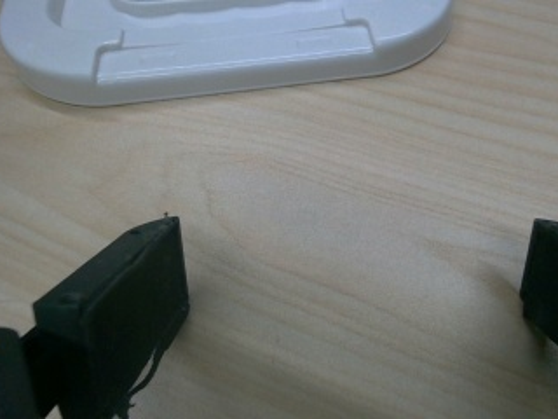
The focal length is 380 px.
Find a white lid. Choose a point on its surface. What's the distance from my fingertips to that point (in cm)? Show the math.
Where the fingertips would meet: at (348, 231), depth ≈ 11.2 cm
White lid: at (211, 53), depth ≈ 12.9 cm
Ahead = object depth - fingertip depth = 12.9 - 11.2 = 1.7 cm
Right of the fingertips ≈ -4.5 cm
Down from the fingertips ≈ -6.0 cm
Straight-line distance = √(ahead² + right² + down²) = √(1.7² + (-4.5)² + (-6.0)²) = 7.7 cm
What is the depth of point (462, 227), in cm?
10.8
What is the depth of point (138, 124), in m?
0.13
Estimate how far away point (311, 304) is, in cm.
9.8
